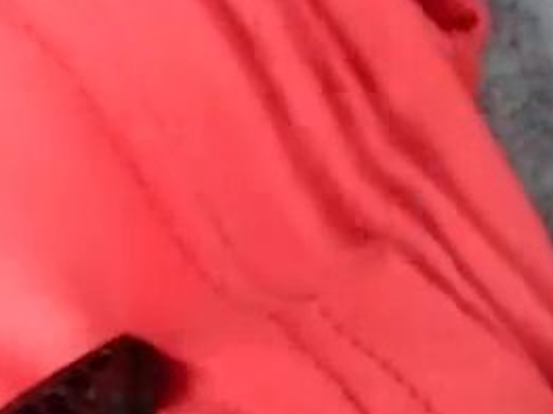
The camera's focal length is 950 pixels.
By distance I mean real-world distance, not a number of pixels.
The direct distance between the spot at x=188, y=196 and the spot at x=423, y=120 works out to 0.027 meters.
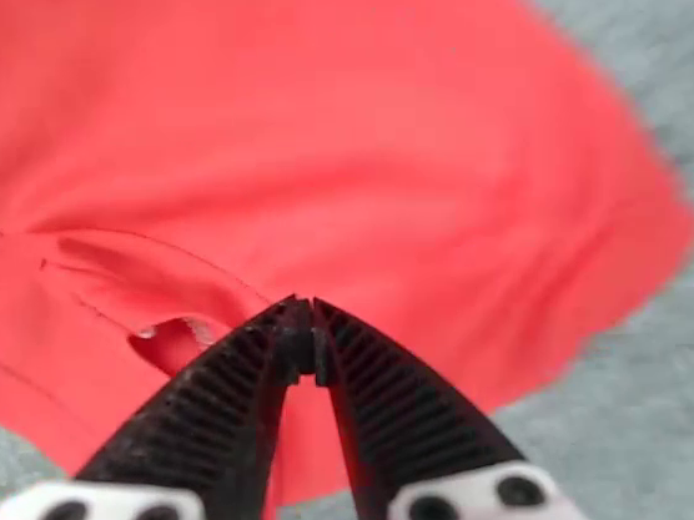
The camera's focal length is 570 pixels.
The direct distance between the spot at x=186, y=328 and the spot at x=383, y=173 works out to 0.080 meters.
